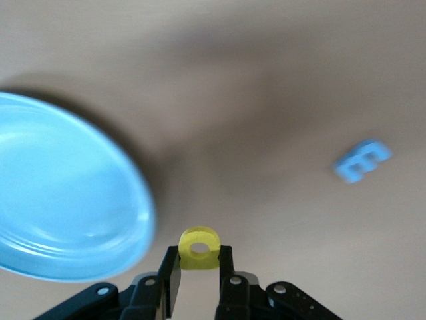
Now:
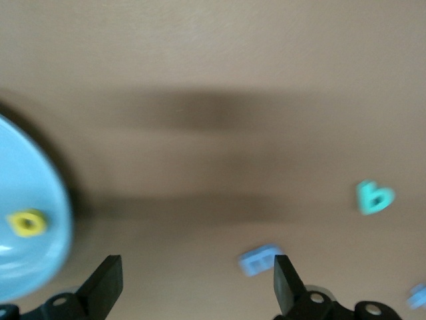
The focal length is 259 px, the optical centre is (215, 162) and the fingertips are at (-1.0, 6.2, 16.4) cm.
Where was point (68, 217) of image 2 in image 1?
[144, 188]
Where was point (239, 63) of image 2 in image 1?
out of view
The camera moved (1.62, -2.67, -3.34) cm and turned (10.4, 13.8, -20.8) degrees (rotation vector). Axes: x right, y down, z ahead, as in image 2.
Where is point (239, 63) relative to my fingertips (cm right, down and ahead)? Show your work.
Match in image 1: out of view, so can't triangulate
Depth ≈ 19.7 cm
Right of the camera = (x - centre x) * depth / focal length = (239 - 215) * 19.7 / 259 = 1.8 cm
Down from the camera = (y - centre y) * depth / focal length = (63 - 162) * 19.7 / 259 = -7.5 cm
Offset = (right, down, depth) - fingertips = (1.8, -7.5, 19.7) - (-1.0, 6.2, 16.4) = (2.8, -13.7, 3.3) cm
Between the fingers? no
